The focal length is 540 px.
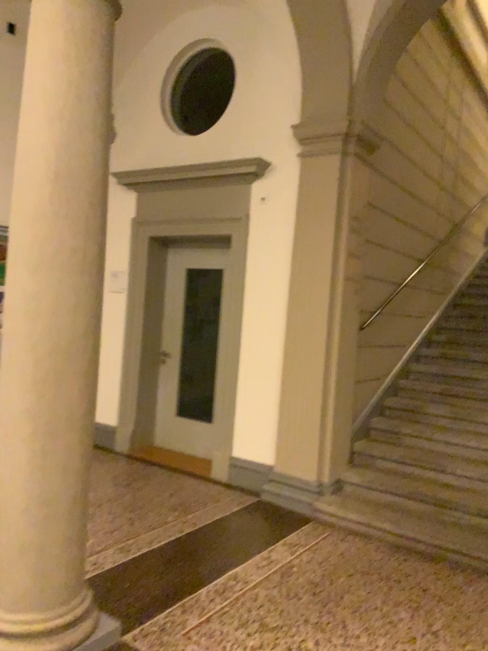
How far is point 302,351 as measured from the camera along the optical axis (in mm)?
4301

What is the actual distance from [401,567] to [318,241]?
233cm

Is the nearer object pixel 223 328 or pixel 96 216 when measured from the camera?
pixel 96 216

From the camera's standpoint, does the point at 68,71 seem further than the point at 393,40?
No

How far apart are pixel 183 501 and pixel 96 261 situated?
8.00 feet

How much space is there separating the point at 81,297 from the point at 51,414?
49 cm

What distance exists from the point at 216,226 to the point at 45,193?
282 centimetres

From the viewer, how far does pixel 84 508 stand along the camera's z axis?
227cm

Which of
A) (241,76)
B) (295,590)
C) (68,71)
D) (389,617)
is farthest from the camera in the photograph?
(241,76)

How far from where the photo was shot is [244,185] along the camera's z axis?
15.5 ft

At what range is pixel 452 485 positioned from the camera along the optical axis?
3.94 meters

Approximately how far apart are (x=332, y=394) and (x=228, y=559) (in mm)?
1535

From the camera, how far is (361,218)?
4.27 meters

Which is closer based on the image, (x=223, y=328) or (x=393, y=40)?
(x=393, y=40)

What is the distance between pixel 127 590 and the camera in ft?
8.98

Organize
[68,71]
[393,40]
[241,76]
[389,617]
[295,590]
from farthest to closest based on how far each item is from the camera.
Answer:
[241,76] → [393,40] → [295,590] → [389,617] → [68,71]

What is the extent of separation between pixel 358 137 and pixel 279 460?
264cm

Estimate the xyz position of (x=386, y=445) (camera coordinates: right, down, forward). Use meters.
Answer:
(1.18, 1.04, 4.47)

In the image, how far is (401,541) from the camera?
3533mm

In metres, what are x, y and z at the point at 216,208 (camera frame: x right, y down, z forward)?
(-0.24, -0.99, 4.89)

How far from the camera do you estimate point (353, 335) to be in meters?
4.36

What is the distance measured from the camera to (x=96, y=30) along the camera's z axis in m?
2.19

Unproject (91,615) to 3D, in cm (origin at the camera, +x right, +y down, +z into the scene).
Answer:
(-65, 127, 231)
